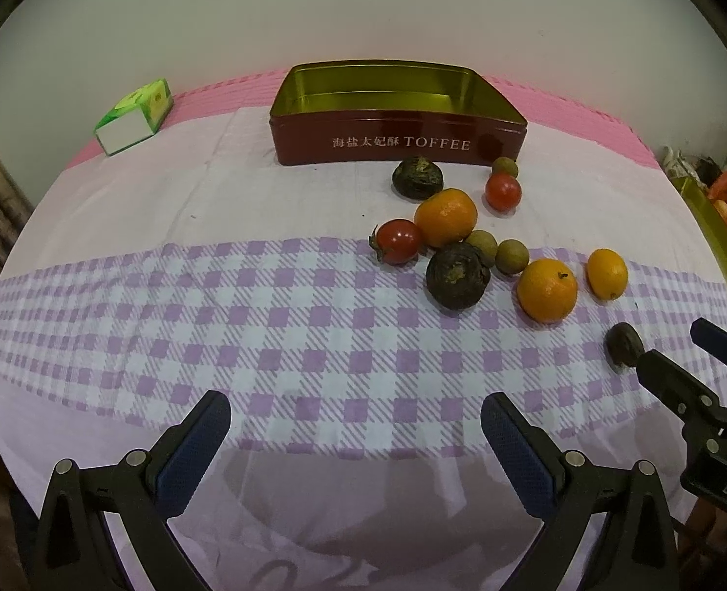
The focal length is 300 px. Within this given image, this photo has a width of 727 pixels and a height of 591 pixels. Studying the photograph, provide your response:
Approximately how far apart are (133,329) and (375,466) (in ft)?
0.593

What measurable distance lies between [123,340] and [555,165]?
438 mm

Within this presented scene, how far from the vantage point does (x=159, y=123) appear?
0.328 m

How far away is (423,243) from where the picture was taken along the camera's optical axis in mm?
186

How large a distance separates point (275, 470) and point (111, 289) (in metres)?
0.192

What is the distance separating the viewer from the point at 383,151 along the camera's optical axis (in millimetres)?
243

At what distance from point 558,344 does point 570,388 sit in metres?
0.030

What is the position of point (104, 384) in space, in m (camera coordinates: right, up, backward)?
(-0.179, -0.060, -0.143)

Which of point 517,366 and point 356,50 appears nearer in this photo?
point 517,366

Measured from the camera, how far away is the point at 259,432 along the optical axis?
13.9cm

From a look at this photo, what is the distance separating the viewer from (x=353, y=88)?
33.2cm

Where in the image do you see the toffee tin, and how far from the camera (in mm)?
[397,114], 211 mm

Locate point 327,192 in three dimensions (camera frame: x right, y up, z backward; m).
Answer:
(-0.028, 0.081, -0.228)

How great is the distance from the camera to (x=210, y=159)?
10.35 inches

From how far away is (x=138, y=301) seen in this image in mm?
175

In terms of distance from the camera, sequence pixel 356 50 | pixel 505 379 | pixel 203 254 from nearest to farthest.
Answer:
pixel 505 379 → pixel 203 254 → pixel 356 50

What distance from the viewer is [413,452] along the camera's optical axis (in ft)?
0.443

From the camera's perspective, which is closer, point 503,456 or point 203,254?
point 503,456
